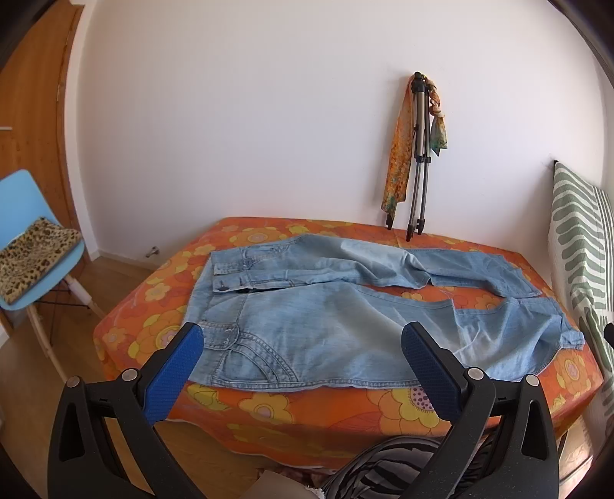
Prompt: Between the spot at pixel <325, 179> and the waistband @ <226, 276>, which is further from where the shot was taken?
Response: the spot at pixel <325, 179>

Prompt: Is the jeans @ <345, 315> more distant from the camera than 20 cm?
Response: yes

Prompt: Which is nearest the camera out of the spot at pixel <279, 296> and the orange flowered bedspread @ <269, 407>?
Response: the orange flowered bedspread @ <269, 407>

Prompt: How far is the spot at pixel <475, 172> to the orange flowered bedspread @ <269, 407>? Round it.
Response: about 84 cm

Prompt: How far off is the spot at pixel <365, 128> from whoever took this picture? Round it.
Response: about 62 cm

Prompt: Straight-line distance, the waistband @ <226, 276> to the spot at pixel <311, 147>? Round it.
Response: about 48 cm

